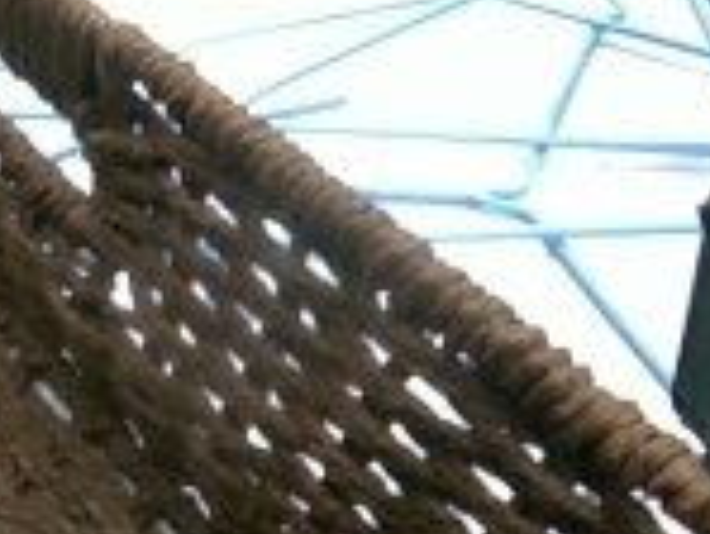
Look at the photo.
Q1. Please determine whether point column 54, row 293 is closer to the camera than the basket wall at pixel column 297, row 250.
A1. Nope.

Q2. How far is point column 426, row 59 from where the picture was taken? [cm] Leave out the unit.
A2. 42

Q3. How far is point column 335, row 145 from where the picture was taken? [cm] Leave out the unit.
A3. 37

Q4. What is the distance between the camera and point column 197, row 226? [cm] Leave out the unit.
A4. 20

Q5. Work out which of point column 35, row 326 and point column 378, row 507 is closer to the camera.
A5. point column 378, row 507

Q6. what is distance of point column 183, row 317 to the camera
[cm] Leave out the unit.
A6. 21

